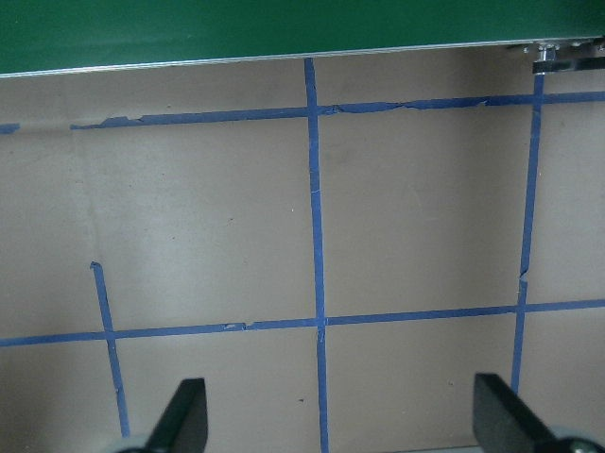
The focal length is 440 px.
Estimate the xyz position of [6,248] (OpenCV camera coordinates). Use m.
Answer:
(-0.328, 0.024, 0.481)

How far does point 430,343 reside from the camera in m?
0.53

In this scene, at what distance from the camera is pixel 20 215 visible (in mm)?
472

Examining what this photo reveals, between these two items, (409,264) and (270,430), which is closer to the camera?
(409,264)

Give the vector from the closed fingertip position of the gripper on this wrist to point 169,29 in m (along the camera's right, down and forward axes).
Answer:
(-0.125, -0.223, 0.208)

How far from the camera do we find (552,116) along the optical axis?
46.6cm

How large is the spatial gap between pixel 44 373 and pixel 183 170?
30.0 cm

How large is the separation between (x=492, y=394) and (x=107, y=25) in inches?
15.37

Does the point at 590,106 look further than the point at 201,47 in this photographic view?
Yes

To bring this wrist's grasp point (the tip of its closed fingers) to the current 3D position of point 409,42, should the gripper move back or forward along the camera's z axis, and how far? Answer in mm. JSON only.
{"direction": "forward", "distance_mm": 213}

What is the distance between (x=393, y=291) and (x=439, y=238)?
0.261 ft

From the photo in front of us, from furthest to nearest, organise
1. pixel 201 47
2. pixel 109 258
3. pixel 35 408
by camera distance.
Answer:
1. pixel 35 408
2. pixel 109 258
3. pixel 201 47

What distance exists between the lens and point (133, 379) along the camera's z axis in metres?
0.53

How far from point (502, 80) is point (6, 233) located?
55.4 cm

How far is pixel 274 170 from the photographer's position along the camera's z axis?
47.0cm

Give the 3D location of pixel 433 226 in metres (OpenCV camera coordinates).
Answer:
(0.144, 0.000, 0.492)

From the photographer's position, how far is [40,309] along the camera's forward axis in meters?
0.50

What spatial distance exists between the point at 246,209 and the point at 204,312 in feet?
0.43

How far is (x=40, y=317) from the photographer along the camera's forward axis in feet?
1.65

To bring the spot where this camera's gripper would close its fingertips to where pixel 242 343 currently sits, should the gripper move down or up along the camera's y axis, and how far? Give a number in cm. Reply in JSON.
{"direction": "down", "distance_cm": 8.1}

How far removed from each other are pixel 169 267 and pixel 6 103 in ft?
0.77

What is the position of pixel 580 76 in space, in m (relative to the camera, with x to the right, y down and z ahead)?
(0.289, -0.157, 0.457)

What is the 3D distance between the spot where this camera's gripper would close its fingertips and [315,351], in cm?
37.6

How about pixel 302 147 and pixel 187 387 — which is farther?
pixel 302 147

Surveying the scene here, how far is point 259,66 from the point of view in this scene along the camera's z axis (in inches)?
17.48

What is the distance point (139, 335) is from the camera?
0.51 m

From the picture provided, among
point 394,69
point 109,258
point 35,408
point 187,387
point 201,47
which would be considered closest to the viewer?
point 187,387
